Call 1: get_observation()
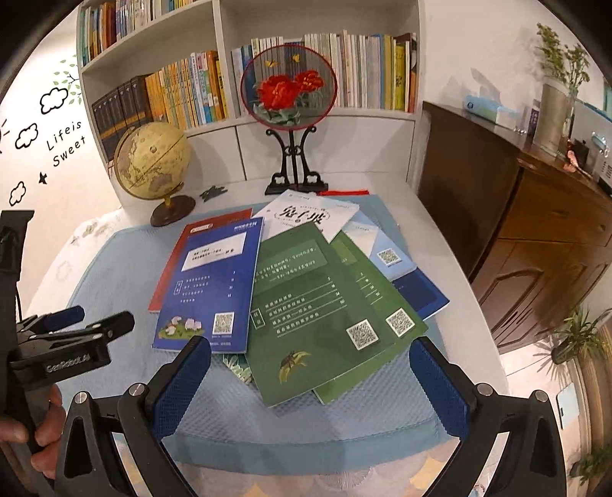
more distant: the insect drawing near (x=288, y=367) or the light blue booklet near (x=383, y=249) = The light blue booklet.
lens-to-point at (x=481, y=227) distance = 37 cm.
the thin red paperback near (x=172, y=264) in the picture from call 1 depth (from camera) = 40 cm.
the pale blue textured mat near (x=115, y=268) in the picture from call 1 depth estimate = 41 cm.
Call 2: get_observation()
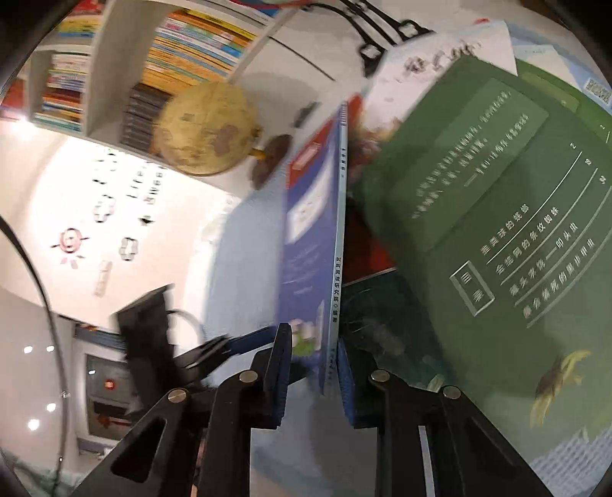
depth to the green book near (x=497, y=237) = 9 cm.
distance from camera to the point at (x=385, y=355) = 15 cm.
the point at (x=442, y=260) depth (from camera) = 12 cm.
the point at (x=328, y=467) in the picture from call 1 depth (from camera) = 18 cm.
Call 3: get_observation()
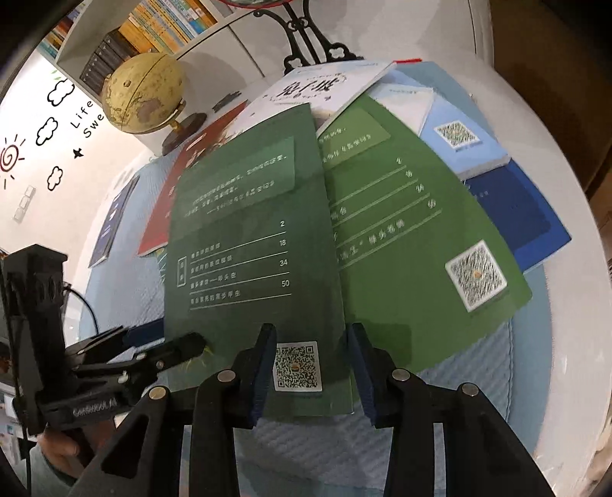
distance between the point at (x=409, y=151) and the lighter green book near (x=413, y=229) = 6 cm.
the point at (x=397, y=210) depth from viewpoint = 13 cm.
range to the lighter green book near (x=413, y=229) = 12 cm.
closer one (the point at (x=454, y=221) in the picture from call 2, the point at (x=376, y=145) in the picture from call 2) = The point at (x=454, y=221) in the picture from call 2.
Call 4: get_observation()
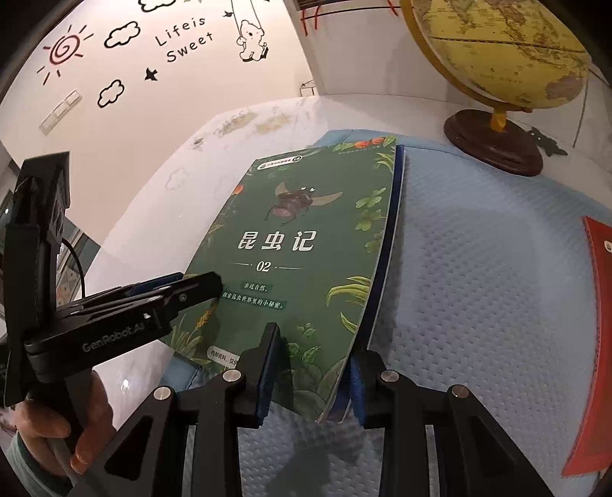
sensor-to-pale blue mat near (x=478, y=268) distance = 13 cm.
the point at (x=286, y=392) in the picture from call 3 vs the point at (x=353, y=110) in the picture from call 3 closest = The point at (x=286, y=392) in the picture from call 3.
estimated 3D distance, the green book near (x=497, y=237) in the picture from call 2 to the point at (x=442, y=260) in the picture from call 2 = 3 cm.
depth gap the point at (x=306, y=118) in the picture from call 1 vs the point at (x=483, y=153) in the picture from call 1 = 12 cm.
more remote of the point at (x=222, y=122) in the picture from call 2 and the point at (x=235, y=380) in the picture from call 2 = The point at (x=222, y=122) in the picture from call 2.
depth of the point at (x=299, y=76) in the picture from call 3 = 23 cm.
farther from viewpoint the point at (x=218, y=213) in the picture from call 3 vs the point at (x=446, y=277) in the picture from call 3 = The point at (x=218, y=213) in the picture from call 3.
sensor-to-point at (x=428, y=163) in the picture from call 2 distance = 12 cm.
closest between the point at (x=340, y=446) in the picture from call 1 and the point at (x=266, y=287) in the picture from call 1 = The point at (x=340, y=446) in the picture from call 1.
